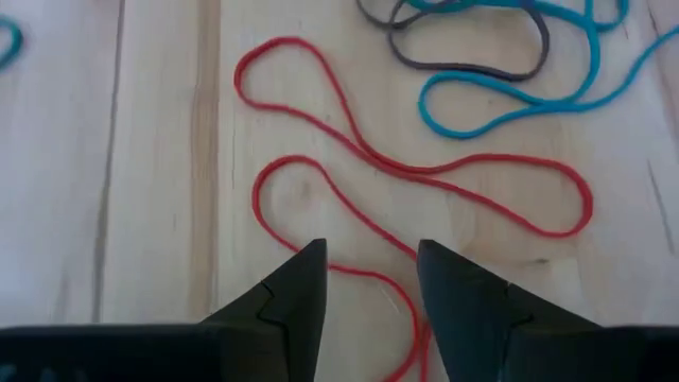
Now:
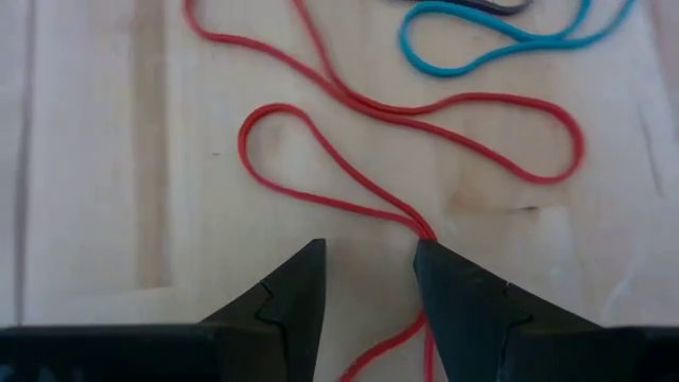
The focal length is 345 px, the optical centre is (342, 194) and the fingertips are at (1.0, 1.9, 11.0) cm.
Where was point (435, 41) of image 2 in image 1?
[450, 106]
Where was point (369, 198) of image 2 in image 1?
[386, 248]
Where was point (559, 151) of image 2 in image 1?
[570, 207]
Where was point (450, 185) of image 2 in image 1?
[464, 236]
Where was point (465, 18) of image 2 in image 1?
[480, 85]
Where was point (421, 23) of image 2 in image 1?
[439, 91]
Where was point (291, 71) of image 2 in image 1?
[322, 134]
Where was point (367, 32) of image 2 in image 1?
[390, 99]
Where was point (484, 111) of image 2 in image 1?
[497, 171]
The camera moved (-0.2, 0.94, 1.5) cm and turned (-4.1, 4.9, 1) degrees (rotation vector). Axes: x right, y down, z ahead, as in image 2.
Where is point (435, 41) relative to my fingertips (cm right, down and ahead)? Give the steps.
Same point in image 1: (450, 106)
Lens distortion: small
Corrected for the turn = (450, 106) rotated by (4.1, -4.9, -1) degrees = (419, 80)
Shift in y = 80 - 41 = 39 px
Pixels from centre = 80 - 194 = -114 px
Depth = (focal length · move down - pixels from centre · move ahead) / shift = (345 · 0.94 - (-114) · 1.5) / 39 = (324.3 - (-171)) / 39 = 495.3 / 39 = 12.7 cm
Right of the camera = (x - centre x) · depth / focal length = (435 - 342) · 12.7 / 345 = 3.4 cm
Down from the camera = (y - centre y) · depth / focal length = (41 - 194) · 12.7 / 345 = -5.6 cm
Offset = (right, down, depth) - fingertips = (3.4, -5.6, 12.7) - (1.0, 1.9, 11.0) = (2.4, -7.5, 1.7) cm
Between the fingers? no
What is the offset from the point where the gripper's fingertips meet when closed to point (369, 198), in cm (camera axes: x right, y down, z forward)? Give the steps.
Same point in image 1: (386, 248)
Lens distortion: small
Corrected for the turn = (386, 248) rotated by (4.1, -4.9, -1) degrees = (357, 222)
Shift in y = 222 - 198 = 24 px
Pixels from centre = 222 - 194 = 28 px
Depth = (focal length · move down - pixels from centre · move ahead) / shift = (345 · 0.94 - 28 · 1.5) / 24 = (324.3 - 42) / 24 = 282.3 / 24 = 11.8 cm
Right of the camera = (x - centre x) · depth / focal length = (369 - 342) · 11.8 / 345 = 0.9 cm
Down from the camera = (y - centre y) · depth / focal length = (198 - 194) · 11.8 / 345 = 0.1 cm
Offset = (right, down, depth) - fingertips = (0.9, 0.1, 11.8) - (1.0, 1.9, 11.0) = (-0.1, -1.8, 0.8) cm
Between the fingers? maybe
